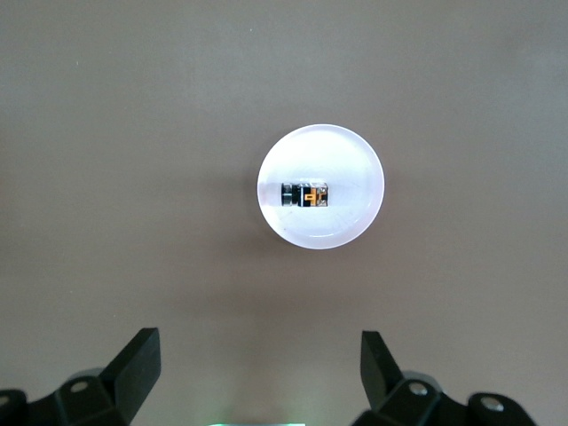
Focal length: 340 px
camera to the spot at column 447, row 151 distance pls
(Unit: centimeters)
Approx. 50.4 cm.
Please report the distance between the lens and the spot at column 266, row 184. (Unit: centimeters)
Approx. 50.3 cm.
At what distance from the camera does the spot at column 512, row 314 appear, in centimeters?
Approx. 57.6 cm.
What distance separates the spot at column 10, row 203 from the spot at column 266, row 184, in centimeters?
Approx. 38.6 cm.
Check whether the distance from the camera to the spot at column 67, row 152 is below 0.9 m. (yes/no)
Yes.
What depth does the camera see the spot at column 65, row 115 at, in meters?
Approx. 0.479 m.
